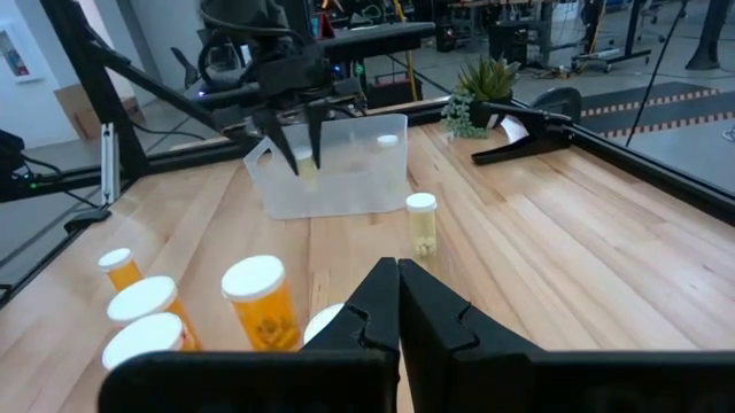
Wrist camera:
- Which sideways nudge to the white-capped amber medicine bottle at (422, 201) is the risky one with the bottle cap at (146, 297) nearby, left or right from the camera's view?
- left
- Hand placement for shoving the white-capped amber medicine bottle at (422, 201) away from the gripper: left or right side of it, from the camera's view?
- left
- If you slide a card upward over the picture from the bottom, which of the bottle cap at (146, 297) or the white-capped amber medicine bottle at (422, 201) disappears later?
- the white-capped amber medicine bottle
- To bring the white cap at (254, 277) to the middle of the view, should the viewport pan left or right?
- left
